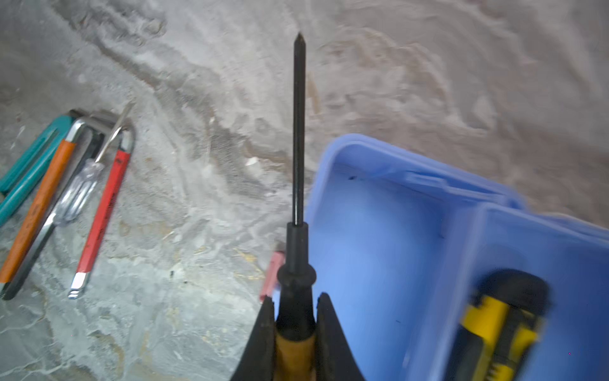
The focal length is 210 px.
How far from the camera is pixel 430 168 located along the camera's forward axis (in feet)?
0.50

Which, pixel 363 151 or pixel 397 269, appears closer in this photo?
pixel 363 151

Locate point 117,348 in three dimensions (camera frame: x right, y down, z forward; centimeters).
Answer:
(-18.4, 16.2, 22.7)

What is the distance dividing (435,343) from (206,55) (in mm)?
311

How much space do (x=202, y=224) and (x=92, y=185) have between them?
5.20 inches

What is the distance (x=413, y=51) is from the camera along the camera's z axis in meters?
0.23

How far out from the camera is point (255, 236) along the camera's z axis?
22.8cm

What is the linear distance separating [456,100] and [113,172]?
378 millimetres

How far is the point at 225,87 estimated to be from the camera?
238 mm

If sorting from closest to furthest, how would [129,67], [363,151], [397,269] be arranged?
[363,151], [397,269], [129,67]

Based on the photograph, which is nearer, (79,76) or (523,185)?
(523,185)

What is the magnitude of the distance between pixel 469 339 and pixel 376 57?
245mm

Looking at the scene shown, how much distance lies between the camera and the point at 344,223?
222mm

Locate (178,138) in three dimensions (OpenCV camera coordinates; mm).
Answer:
(-123, -50, 237)

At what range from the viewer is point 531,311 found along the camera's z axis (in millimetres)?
127

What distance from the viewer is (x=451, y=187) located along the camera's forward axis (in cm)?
14.8

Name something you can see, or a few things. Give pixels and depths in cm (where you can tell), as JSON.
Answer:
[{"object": "yellow-handled screwdriver", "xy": [298, 132]}, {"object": "yellow-black knife", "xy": [494, 326], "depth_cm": 12.8}]

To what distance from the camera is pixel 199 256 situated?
0.23 m
